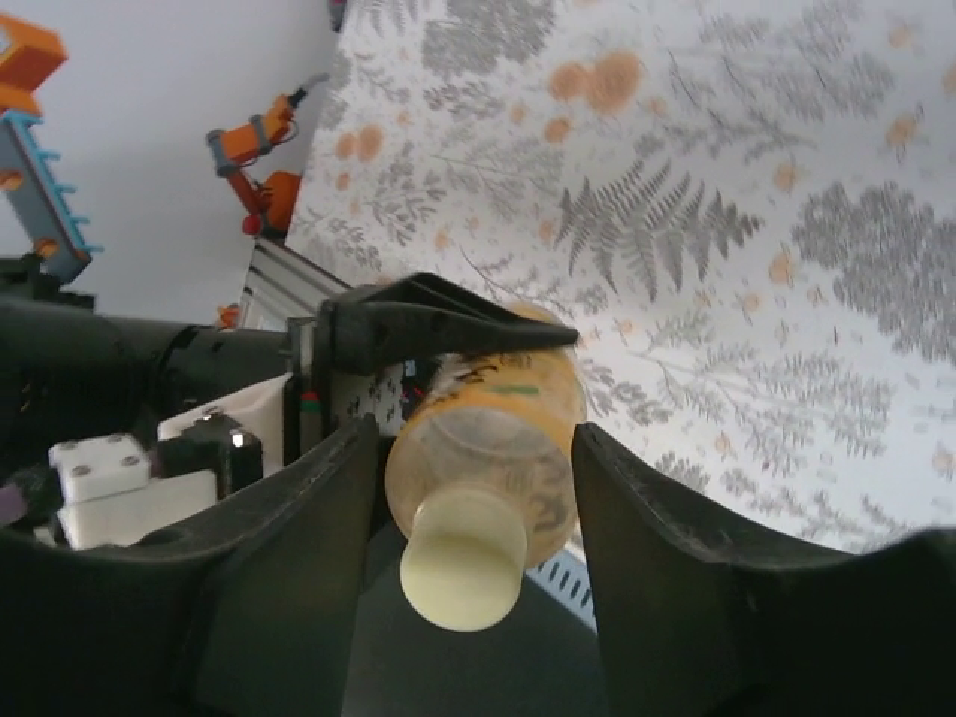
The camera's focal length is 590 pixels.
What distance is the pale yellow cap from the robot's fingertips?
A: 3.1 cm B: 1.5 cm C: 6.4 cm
A
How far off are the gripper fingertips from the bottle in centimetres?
1.5 cm
